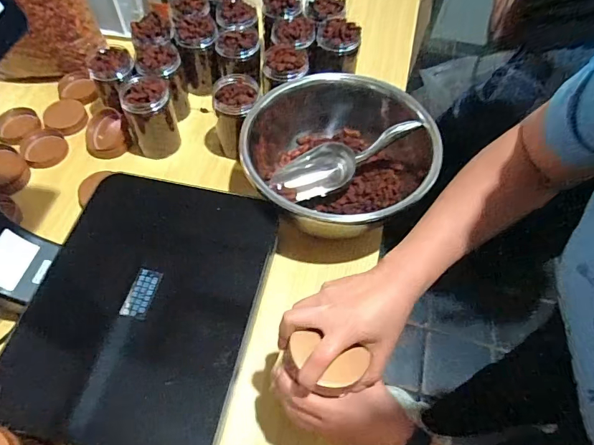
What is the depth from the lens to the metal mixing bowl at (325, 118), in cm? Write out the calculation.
Edge pixels: (239, 156), (443, 156)
True size parallel to the image plane ≈ 32.8 cm
Size in pixels = 443 - 239 = 204 px
Focal length ≈ 410 px
Distance from the camera = focal length · true size / size in pixels = 410 · 32.8 / 204 = 65.9 cm
